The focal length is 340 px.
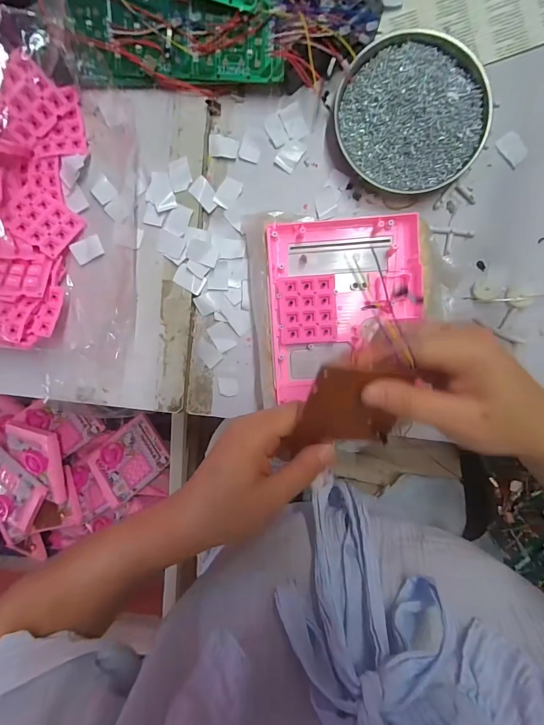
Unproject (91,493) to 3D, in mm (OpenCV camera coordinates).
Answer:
(-407, 296, 758)

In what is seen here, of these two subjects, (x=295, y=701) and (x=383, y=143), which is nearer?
(x=295, y=701)

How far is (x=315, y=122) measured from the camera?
328 millimetres

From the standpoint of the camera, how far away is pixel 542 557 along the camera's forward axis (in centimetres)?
62.8

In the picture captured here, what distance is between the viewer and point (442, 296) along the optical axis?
1.080 ft

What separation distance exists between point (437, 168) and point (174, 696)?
0.44 metres

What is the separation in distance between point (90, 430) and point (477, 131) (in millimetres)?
789

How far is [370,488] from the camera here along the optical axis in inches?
15.42

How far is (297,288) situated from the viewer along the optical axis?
0.30 m

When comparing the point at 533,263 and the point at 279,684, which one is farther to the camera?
the point at 533,263

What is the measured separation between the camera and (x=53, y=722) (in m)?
0.20

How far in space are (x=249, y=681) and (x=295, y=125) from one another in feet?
1.41

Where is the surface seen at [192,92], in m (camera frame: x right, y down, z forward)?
(-0.075, -0.255, 0.318)

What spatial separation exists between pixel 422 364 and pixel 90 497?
809 millimetres

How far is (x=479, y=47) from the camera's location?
319 millimetres

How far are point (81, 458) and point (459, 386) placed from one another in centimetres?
86.7

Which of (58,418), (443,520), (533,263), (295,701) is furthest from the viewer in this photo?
(58,418)

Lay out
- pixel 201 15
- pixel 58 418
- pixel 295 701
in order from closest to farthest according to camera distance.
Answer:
1. pixel 295 701
2. pixel 201 15
3. pixel 58 418

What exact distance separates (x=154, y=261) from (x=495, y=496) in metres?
0.75

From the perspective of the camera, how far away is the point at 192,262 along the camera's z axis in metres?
0.33

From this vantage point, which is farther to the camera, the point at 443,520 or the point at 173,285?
the point at 443,520

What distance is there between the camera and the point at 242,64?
0.30 metres

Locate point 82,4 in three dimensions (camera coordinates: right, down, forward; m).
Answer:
(-0.167, -0.316, 0.297)
